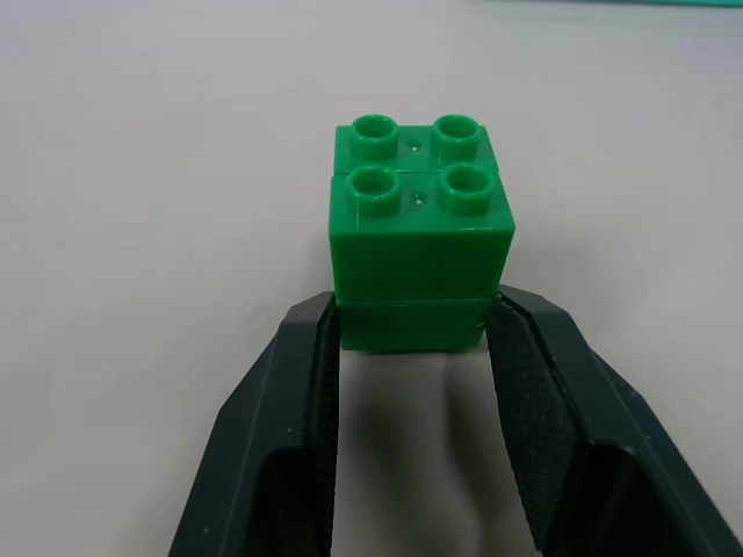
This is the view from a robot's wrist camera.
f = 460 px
1. To pick up the green cube at (417, 238), how wide is it across in millimeters?
roughly 32mm
2. What's the end-to-end length of the green cube at (417, 238) in millimeters?
roughly 51mm
3. From the camera, how far is the green cube at (417, 238) in millimeters?
roughly 80mm
